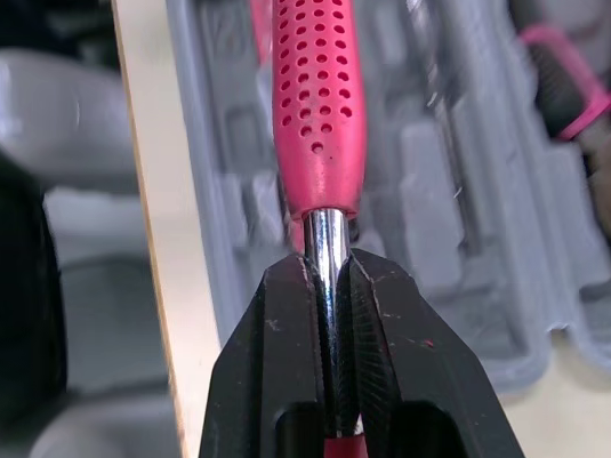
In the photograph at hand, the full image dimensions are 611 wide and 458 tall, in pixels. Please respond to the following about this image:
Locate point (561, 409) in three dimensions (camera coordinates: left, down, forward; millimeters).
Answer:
(-97, 68, 172)

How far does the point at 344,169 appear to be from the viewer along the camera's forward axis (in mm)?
98

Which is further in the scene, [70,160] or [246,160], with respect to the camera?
[70,160]

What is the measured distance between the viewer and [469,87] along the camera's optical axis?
0.566 feet

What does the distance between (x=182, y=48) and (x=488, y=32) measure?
12.4 centimetres

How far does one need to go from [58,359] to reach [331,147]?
0.29 metres

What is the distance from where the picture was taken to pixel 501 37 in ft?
0.57

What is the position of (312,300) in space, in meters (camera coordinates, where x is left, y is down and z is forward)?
(-0.001, 0.012, 0.075)

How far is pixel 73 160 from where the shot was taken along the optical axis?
11.65 inches

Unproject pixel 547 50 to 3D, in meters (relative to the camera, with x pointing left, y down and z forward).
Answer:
(-0.091, -0.067, 0.171)

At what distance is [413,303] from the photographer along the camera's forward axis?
0.07 metres

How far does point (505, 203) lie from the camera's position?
0.546ft

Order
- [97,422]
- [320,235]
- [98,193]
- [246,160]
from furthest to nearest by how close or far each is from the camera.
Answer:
[98,193] > [97,422] > [246,160] > [320,235]

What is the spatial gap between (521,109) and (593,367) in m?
0.10

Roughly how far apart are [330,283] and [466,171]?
10.6cm

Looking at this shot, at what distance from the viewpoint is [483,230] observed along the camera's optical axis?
0.17m

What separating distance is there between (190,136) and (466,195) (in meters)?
0.11

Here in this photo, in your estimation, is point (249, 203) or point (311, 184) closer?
point (311, 184)

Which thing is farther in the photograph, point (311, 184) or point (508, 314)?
point (508, 314)

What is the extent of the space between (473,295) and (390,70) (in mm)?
97

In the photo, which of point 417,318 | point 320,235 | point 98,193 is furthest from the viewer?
point 98,193

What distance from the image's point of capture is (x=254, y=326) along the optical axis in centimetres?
7.2

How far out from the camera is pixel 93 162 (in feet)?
1.00
